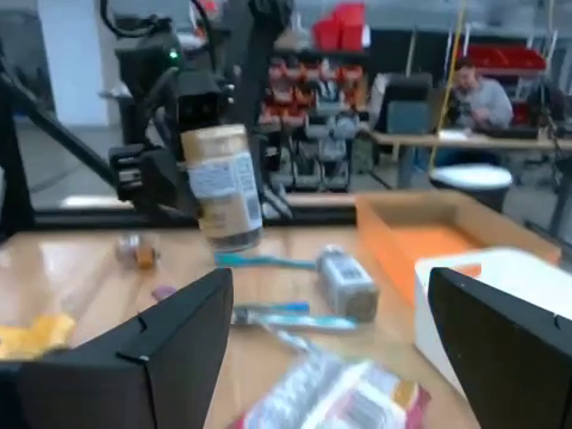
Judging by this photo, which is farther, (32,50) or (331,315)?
(32,50)

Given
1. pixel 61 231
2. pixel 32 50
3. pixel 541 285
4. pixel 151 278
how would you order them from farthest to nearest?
pixel 32 50
pixel 61 231
pixel 151 278
pixel 541 285

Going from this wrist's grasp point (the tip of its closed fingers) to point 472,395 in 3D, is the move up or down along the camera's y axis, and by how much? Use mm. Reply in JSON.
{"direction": "down", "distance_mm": 21}

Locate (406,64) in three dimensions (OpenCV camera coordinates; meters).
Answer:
(1.302, -1.609, 4.103)

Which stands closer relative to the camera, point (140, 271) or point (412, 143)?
point (140, 271)

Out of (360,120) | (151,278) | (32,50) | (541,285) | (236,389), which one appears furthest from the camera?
(32,50)

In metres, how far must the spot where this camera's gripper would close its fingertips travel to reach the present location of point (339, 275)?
0.320

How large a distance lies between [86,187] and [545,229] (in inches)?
144.21

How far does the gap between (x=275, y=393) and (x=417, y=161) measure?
2631 millimetres

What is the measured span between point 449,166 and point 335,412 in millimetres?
2392

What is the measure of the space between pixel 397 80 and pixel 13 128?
6.425ft

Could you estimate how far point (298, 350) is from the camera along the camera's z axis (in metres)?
0.365

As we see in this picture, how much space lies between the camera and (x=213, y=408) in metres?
0.301

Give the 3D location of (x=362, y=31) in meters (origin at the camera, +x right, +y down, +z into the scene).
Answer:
(0.411, -0.978, 2.043)

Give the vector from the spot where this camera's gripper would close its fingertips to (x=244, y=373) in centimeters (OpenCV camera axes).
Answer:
(-4.8, 12.1, 22.8)

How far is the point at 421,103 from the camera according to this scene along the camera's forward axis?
6.958ft

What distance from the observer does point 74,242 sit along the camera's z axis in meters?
0.585

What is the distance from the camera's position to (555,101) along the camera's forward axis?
3.345m

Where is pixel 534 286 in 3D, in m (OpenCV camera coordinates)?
(0.251, 0.073, 0.380)

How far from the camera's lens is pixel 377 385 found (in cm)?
26.7

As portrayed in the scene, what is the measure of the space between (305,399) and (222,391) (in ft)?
0.305

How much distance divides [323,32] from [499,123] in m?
1.348

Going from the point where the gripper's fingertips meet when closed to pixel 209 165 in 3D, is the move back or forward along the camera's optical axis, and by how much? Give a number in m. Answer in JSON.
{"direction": "forward", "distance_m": 0.209}

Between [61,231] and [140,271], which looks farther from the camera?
[61,231]

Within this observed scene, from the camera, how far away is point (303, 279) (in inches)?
19.64

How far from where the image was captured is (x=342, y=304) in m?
0.403

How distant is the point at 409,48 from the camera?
4.065m
